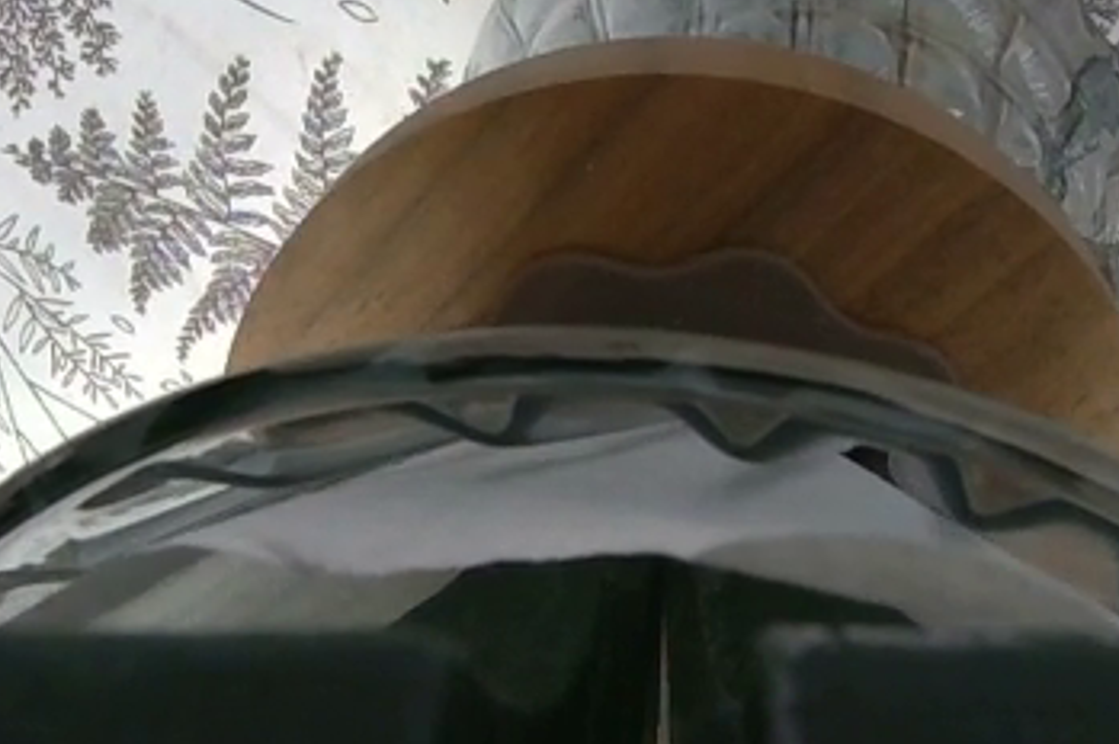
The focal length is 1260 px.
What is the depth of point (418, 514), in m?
0.083
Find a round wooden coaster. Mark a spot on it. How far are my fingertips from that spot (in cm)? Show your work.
Where the fingertips would meet: at (658, 415), depth ≈ 14.9 cm
Round wooden coaster: at (630, 149), depth ≈ 11.5 cm
Forward = object depth - fingertip depth = 11.5 - 14.9 = -3.4 cm
Right of the fingertips ≈ -0.2 cm
Down from the fingertips ≈ -2.9 cm
Straight-line distance = sqrt(forward^2 + right^2 + down^2) = sqrt((-3.4)^2 + (-0.2)^2 + (-2.9)^2) = 4.5 cm
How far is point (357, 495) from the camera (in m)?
0.082
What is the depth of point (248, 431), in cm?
7.9
